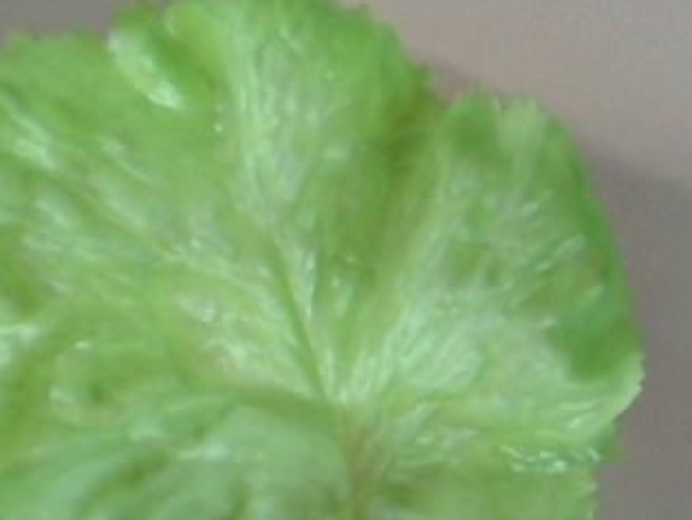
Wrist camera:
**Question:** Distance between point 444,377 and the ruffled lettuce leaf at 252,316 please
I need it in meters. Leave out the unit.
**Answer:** 0.035

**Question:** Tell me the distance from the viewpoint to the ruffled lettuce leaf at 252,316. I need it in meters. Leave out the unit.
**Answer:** 0.150

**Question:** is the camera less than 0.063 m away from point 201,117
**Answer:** Nope.

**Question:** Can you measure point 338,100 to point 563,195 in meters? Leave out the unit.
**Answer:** 0.042

